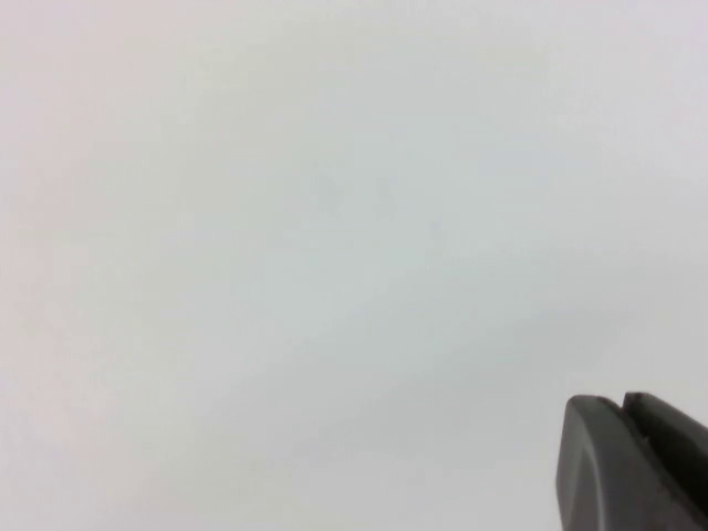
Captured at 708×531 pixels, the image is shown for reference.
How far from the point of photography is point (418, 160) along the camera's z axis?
0.328m

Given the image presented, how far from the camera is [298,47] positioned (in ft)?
1.041

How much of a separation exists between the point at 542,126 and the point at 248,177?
5.72 inches

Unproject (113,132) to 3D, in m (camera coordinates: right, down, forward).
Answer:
(-0.113, -0.068, 0.321)

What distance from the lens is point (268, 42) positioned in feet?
1.039

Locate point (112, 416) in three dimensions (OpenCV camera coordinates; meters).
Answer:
(-0.121, 0.073, 0.342)

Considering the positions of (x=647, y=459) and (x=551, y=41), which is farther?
(x=551, y=41)

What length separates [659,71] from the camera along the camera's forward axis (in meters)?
0.322

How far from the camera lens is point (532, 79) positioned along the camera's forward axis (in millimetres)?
322

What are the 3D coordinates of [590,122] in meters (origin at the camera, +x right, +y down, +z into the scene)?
(0.116, -0.074, 0.326)

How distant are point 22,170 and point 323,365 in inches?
6.84

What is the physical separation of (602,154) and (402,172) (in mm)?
98

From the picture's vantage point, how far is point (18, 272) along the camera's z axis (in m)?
0.330

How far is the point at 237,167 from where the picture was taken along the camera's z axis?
0.325 m

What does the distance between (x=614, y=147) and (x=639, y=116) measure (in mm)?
18

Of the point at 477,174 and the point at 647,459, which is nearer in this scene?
the point at 647,459

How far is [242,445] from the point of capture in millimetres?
347

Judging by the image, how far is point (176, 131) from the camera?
32.2 centimetres

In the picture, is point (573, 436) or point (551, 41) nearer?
point (573, 436)

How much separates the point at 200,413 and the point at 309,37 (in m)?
0.194

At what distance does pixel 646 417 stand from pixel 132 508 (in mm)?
313
